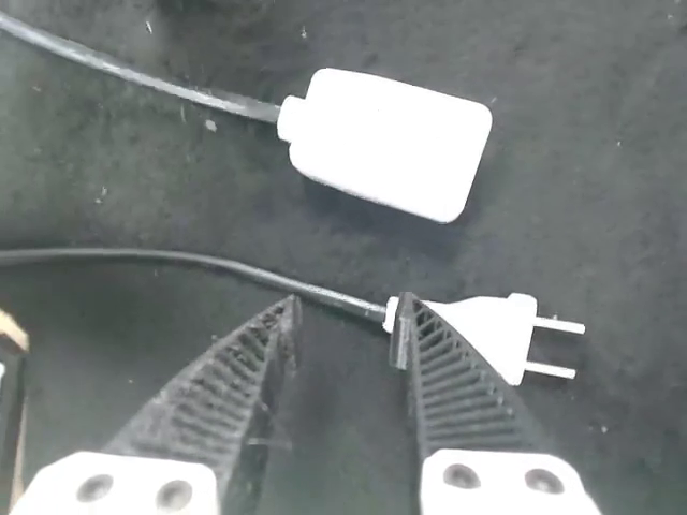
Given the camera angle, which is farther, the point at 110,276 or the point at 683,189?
the point at 110,276

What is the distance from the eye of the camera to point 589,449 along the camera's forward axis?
0.14 meters

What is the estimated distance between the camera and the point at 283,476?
0.15 metres

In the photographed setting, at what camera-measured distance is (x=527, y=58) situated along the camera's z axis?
0.14m

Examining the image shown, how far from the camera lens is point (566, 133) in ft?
0.46

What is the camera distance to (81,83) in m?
0.16

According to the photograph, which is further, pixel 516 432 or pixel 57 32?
pixel 57 32

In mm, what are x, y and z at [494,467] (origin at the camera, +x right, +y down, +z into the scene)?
(24, 34, 76)

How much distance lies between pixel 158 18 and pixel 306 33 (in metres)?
0.05

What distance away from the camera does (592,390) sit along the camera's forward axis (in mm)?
137

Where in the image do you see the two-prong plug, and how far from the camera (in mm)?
(485, 328), 131 mm

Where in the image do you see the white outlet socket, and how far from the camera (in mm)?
[384, 142], 127 mm

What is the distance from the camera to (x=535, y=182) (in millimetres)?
140

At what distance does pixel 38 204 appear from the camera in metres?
0.16

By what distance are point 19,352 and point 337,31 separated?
0.14 m

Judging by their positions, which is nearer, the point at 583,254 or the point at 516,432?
the point at 516,432

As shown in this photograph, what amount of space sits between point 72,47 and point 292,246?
97 mm

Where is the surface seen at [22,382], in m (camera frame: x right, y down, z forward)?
(-0.102, 0.043, 0.158)

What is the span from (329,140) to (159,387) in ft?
0.30
